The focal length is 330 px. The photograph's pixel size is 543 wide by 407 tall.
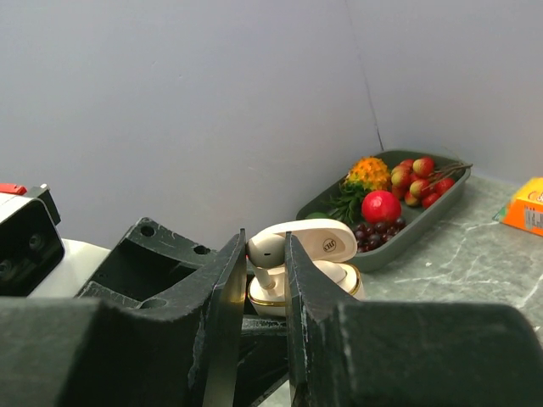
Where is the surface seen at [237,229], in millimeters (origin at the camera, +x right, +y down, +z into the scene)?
(-98, 67, 806)

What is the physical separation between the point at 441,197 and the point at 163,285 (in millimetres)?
586

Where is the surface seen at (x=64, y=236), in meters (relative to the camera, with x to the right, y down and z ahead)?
(-0.409, 0.066, 0.633)

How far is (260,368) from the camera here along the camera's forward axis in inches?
6.20

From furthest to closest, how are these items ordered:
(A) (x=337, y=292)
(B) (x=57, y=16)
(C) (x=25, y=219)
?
(B) (x=57, y=16), (C) (x=25, y=219), (A) (x=337, y=292)

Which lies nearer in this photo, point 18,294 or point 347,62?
point 18,294

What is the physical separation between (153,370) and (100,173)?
66.4 centimetres

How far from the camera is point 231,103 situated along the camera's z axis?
0.710 metres

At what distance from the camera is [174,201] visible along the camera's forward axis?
2.344ft

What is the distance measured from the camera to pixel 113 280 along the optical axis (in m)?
0.165

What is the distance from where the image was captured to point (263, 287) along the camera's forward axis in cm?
16.2

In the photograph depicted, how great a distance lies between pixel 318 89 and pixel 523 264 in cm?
54.5

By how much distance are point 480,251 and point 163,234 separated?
0.566 metres

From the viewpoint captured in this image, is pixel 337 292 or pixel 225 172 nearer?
pixel 337 292

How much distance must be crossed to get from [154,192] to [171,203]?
0.043 metres

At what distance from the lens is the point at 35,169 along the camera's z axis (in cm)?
58.1

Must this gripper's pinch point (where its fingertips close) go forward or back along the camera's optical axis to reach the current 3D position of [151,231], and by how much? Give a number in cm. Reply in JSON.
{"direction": "forward", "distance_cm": 4.5}

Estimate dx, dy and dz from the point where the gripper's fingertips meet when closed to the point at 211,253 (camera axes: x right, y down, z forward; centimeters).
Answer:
(-3.3, 1.2, 4.5)

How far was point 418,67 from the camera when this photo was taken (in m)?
0.710

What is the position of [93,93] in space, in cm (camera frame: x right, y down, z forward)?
(-32.7, -19.2, 58.8)

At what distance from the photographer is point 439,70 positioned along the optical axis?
2.216ft

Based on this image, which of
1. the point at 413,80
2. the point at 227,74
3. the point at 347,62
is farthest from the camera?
the point at 347,62

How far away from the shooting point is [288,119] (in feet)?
2.576

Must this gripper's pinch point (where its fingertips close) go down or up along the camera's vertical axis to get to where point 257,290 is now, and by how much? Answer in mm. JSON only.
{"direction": "down", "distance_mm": 25}

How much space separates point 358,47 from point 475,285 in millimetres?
601

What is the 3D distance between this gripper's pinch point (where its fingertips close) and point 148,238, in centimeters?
7.7
